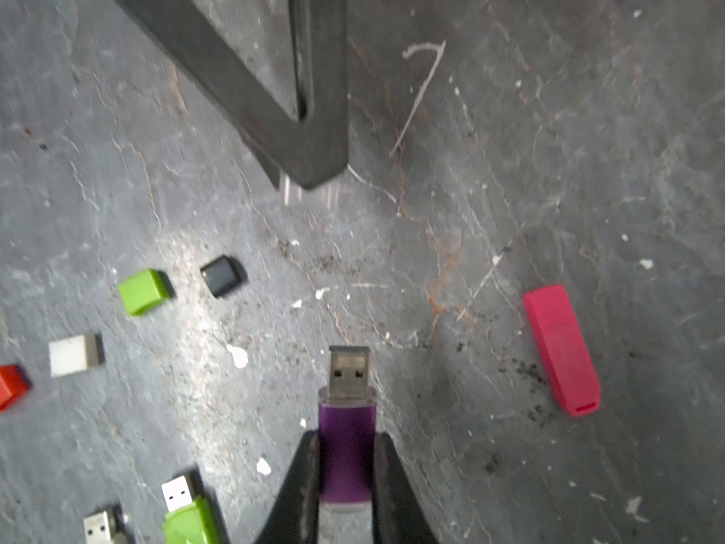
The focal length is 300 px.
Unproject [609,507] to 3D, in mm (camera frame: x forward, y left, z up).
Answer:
(154, -121, -107)

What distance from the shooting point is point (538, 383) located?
159mm

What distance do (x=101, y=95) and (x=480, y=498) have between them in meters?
0.28

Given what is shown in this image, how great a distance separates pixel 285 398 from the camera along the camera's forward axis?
15.3 centimetres

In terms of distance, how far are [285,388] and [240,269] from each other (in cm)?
6.2

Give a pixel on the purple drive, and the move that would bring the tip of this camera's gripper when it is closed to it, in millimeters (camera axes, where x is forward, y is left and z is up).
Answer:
[347,417], offset (-6, 1, 11)

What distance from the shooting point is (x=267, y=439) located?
0.15 meters

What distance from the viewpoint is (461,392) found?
157mm

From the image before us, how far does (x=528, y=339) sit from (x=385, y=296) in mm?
76

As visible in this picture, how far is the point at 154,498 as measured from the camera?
146 millimetres

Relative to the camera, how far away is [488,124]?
17.1cm

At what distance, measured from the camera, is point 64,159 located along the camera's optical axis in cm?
16.1

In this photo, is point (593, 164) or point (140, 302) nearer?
point (140, 302)

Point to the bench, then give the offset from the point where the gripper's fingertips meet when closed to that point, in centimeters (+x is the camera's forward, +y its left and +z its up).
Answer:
(635, 141), offset (7.8, -15.2, 11.7)

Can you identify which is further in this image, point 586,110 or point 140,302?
point 586,110

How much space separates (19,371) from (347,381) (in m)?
0.18

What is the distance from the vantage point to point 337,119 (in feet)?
0.25

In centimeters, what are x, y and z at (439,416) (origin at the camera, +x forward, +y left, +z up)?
(15.5, -3.8, -6.8)
